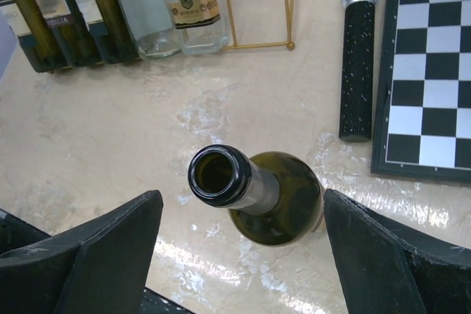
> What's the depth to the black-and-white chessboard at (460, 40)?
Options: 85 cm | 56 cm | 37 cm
37 cm
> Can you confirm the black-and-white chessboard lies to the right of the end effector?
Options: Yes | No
Yes
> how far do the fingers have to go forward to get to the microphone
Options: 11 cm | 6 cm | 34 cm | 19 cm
34 cm
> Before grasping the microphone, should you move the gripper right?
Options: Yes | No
Yes
